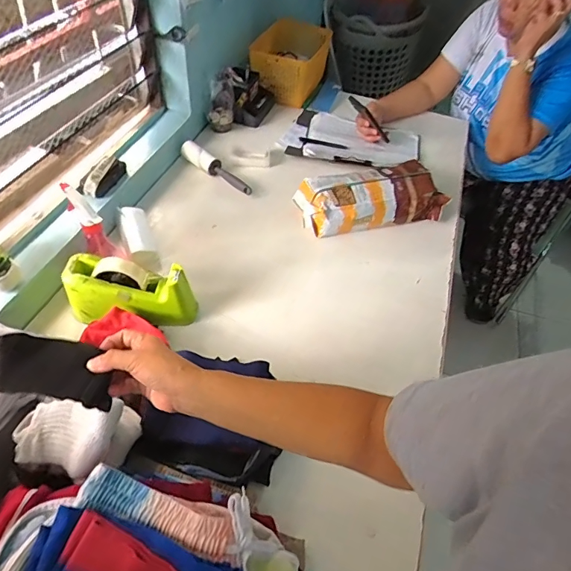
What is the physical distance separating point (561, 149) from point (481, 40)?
0.387 meters

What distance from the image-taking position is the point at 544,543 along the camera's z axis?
22.8 cm

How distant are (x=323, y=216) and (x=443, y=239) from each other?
0.890ft

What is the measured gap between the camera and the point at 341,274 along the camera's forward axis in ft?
2.834

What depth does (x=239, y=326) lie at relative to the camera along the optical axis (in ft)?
2.555

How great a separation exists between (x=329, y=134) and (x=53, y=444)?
38.03 inches

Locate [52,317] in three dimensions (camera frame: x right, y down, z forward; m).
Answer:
(-0.427, 0.059, 0.788)

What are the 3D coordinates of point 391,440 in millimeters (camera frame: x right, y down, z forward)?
(87, 127, 352)

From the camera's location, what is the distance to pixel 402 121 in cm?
116.6

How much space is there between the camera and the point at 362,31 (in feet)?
5.467

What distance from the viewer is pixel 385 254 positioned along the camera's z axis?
900 millimetres

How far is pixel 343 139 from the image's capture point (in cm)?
114.6

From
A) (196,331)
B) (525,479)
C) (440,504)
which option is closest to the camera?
(525,479)

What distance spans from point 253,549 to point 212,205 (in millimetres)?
677

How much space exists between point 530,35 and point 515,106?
0.226m

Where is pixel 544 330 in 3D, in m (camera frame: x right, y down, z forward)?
(1.036, 0.180, 1.718)

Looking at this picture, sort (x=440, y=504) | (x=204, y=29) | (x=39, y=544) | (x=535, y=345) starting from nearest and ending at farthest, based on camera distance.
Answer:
(x=440, y=504)
(x=39, y=544)
(x=204, y=29)
(x=535, y=345)

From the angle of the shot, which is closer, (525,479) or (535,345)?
(525,479)

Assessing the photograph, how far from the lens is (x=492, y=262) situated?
126.3 cm

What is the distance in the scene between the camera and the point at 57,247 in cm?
77.6

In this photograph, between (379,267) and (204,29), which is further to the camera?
(204,29)

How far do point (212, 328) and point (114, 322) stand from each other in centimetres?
16.5

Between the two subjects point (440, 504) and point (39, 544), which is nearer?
point (440, 504)
